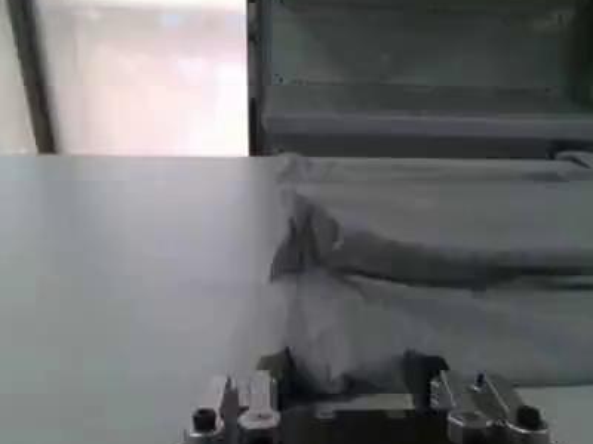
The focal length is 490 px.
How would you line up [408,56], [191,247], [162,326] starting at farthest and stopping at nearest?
[408,56]
[191,247]
[162,326]

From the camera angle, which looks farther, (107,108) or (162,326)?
(107,108)

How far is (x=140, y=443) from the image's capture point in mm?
185

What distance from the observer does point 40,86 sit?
1586 millimetres

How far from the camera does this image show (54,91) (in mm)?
1607

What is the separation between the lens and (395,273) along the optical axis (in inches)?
12.24

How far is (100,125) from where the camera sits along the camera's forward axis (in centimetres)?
164.1

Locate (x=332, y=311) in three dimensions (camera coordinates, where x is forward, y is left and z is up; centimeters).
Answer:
(24.5, -1.9, -4.5)

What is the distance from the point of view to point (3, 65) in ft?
5.200

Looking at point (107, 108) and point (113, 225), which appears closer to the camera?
point (113, 225)

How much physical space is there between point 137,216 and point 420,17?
3.923ft

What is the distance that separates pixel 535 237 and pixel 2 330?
0.330m

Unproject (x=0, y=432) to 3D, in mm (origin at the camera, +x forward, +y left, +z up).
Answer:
(189, 114, -81)

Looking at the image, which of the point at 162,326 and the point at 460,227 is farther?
the point at 460,227

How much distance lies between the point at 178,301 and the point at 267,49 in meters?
1.192

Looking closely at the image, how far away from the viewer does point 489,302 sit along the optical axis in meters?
0.261

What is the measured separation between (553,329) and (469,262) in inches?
3.12

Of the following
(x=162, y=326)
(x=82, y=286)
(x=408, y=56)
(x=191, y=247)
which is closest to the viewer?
(x=162, y=326)

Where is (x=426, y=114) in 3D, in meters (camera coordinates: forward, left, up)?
(1.110, -0.296, 0.244)

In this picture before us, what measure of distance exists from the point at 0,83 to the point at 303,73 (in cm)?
97.6

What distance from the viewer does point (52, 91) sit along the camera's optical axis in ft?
5.274

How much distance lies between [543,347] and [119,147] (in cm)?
163.5

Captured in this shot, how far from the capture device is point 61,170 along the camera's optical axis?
48.4cm
